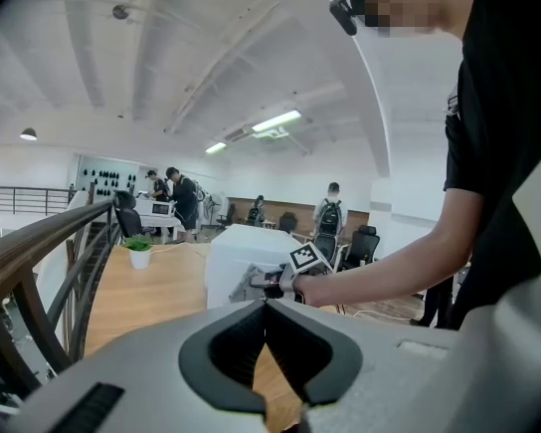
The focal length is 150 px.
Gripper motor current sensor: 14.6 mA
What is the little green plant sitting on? The plant, in its white pot, is sitting on the wooden table.
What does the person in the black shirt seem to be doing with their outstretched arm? Handling a gripper-like device
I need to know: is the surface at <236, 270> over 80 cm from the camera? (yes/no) No.
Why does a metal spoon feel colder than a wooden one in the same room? Metal conducts heat away from your hand faster than wood does, so it feels colder.
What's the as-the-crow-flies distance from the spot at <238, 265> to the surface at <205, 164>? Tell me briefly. About 633 cm apart.
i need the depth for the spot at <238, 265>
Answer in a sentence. The depth is 40 cm.
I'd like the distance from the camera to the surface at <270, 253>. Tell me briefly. Close to 41 cm.
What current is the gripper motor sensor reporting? The gripper motor sensor is reporting 14.6 mA.
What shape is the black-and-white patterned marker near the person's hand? Square
